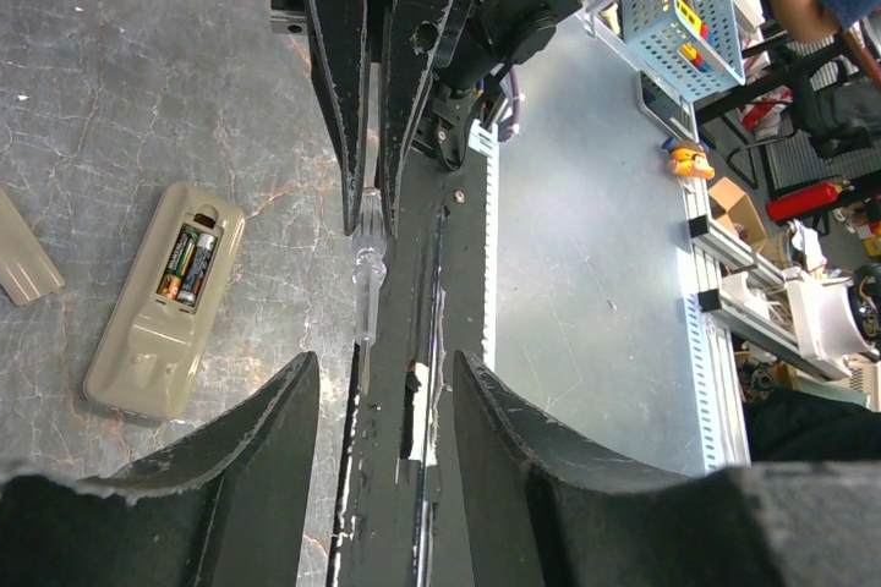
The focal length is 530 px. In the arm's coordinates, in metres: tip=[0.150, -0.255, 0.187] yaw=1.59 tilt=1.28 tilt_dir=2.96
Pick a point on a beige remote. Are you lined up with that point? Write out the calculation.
Beige remote: pixel (151, 332)
Where the gripper would land if it went straight down: (207, 422)
Offset right in the image ≈ -0.039 m
Offset up in the image ≈ 0.040 m
Image right, in the arm's axes = (cos(yaw), sin(yaw)) = (cos(1.59), sin(1.59)) = (-0.019, 1.000)
Image up, in the arm's axes = (-sin(yaw), cos(yaw)) = (-1.000, -0.019)
Move = offset right * image right + offset up * image up = -0.039 * (-0.019, 1.000) + 0.040 * (-1.000, -0.019) = (-0.039, -0.040) m
New position = tip + move = (0.150, -0.255) + (-0.039, -0.040) = (0.111, -0.295) m
Distance to move = sqrt((-0.039)^2 + (-0.040)^2) = 0.056 m
Lined up (within 0.02 m)? 0.056 >= 0.02, so no
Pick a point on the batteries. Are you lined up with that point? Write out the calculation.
Batteries: pixel (184, 262)
Where the gripper would land if it went straight down: (207, 422)
Offset right in the image ≈ -0.027 m
Offset up in the image ≈ 0.083 m
Image right, in the arm's axes = (cos(yaw), sin(yaw)) = (cos(1.59), sin(1.59)) = (-0.019, 1.000)
Image up, in the arm's axes = (-sin(yaw), cos(yaw)) = (-1.000, -0.019)
Move = offset right * image right + offset up * image up = -0.027 * (-0.019, 1.000) + 0.083 * (-1.000, -0.019) = (-0.082, -0.029) m
New position = tip + move = (0.150, -0.255) + (-0.082, -0.029) = (0.068, -0.284) m
Distance to move = sqrt((-0.082)^2 + (-0.029)^2) = 0.087 m
Lined up (within 0.02 m)? 0.087 >= 0.02, so no
